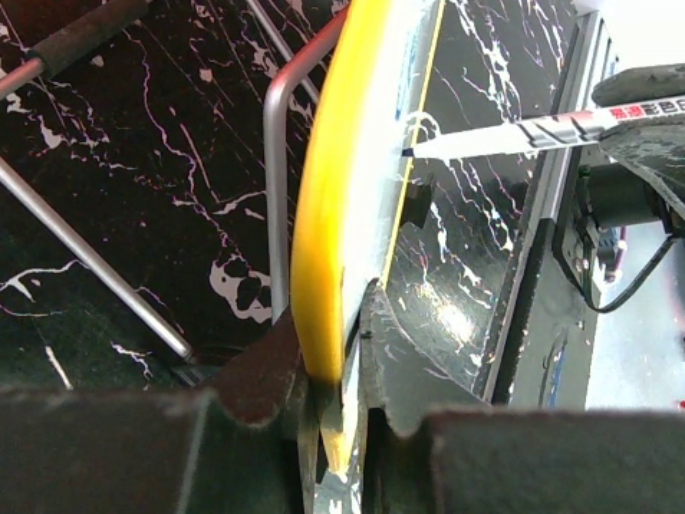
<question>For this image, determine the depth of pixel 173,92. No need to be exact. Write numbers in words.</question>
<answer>Twenty-three centimetres</answer>
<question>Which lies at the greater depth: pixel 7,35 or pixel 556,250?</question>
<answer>Pixel 556,250</answer>
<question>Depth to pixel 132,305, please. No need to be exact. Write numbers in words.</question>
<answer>Twenty-one centimetres</answer>
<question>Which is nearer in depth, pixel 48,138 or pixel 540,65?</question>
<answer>Pixel 48,138</answer>
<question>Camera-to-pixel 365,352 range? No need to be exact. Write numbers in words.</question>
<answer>Eleven centimetres</answer>
